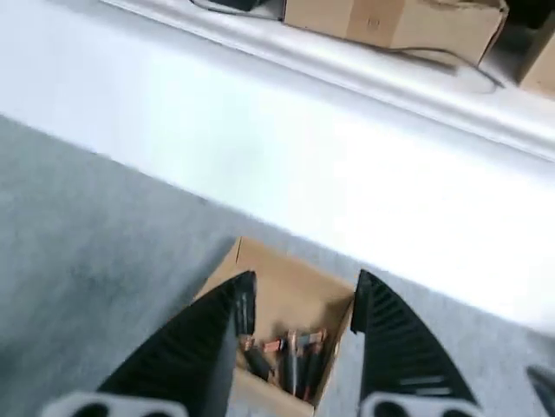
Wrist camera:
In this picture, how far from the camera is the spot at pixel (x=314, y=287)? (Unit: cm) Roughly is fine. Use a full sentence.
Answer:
The depth of the spot at pixel (x=314, y=287) is 47 cm.
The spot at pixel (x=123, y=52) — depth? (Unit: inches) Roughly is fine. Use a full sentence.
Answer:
The spot at pixel (x=123, y=52) appears at a camera distance of 18 in.
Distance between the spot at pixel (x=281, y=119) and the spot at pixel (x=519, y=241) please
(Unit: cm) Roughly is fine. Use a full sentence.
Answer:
The straight-line distance between the spot at pixel (x=281, y=119) and the spot at pixel (x=519, y=241) is 30 cm.
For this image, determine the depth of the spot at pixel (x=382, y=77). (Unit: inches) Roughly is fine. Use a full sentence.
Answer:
Relative to the camera, the spot at pixel (x=382, y=77) sits at a depth of 14 in.
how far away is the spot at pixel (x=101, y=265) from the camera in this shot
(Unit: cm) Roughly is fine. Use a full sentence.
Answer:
The spot at pixel (x=101, y=265) has a depth from the camera of 46 cm.
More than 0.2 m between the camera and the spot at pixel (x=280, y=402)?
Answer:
yes
